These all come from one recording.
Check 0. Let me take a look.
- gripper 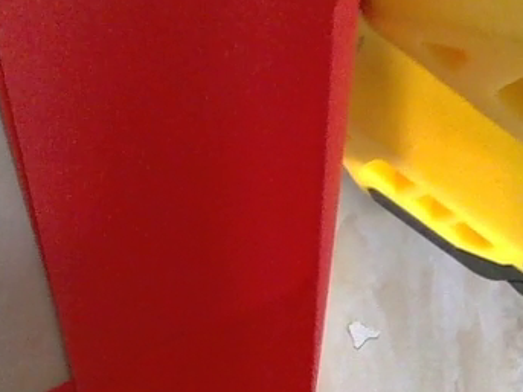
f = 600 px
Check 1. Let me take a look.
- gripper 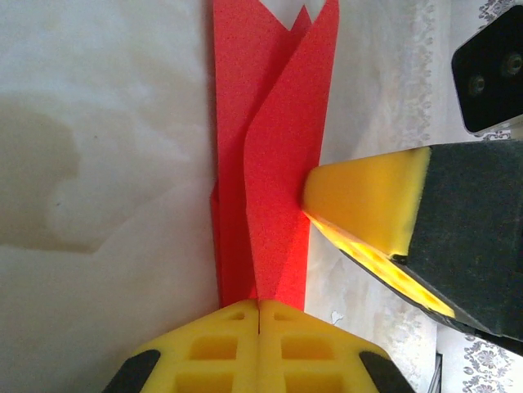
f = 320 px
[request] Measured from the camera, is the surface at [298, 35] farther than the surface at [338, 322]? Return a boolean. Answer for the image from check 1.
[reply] False
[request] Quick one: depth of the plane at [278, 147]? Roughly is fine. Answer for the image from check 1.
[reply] 11 cm
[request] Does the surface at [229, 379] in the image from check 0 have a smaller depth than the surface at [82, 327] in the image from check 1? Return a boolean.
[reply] False
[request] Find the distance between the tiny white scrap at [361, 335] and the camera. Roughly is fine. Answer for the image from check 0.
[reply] 15 cm
